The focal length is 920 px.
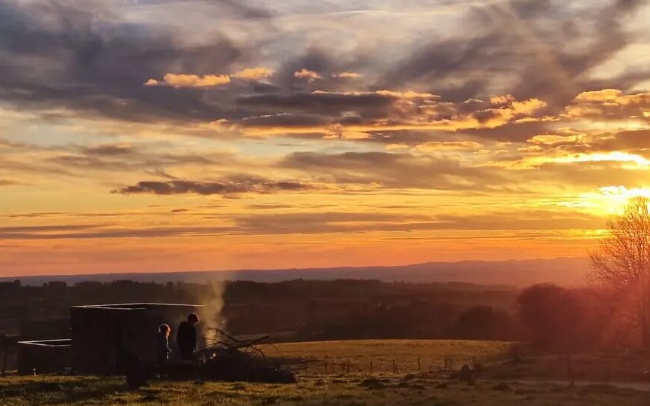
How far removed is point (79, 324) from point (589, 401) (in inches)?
819

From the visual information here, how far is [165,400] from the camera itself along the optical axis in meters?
28.0

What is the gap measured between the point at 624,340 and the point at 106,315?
178ft

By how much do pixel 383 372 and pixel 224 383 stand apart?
19.6 meters

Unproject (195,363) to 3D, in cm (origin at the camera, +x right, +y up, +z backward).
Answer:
(-528, -654, -3752)

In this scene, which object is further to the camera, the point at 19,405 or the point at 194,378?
the point at 194,378

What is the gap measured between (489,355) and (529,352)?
11.0ft

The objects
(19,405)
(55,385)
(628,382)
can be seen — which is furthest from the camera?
(628,382)

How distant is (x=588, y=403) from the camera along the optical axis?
31.4m

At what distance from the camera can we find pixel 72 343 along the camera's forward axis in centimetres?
3952

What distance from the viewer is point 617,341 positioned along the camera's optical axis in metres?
79.0

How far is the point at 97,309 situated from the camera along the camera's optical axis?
127 ft

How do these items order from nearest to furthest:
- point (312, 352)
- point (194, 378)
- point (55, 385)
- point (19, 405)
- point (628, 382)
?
point (19, 405)
point (55, 385)
point (194, 378)
point (628, 382)
point (312, 352)

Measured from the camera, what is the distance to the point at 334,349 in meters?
73.7

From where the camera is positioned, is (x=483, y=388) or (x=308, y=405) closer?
(x=308, y=405)

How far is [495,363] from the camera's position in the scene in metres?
57.0

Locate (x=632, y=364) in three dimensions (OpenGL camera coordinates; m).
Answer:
(16.64, -8.77, -50.69)

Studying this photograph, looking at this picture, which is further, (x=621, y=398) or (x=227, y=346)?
(x=227, y=346)

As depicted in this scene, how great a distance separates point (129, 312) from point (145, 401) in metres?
11.6

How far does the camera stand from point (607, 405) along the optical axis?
101 ft

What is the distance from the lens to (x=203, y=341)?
46322 mm

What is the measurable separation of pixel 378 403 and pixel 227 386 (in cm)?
699

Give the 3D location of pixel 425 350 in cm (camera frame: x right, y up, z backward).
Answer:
(778, -1148, -7223)
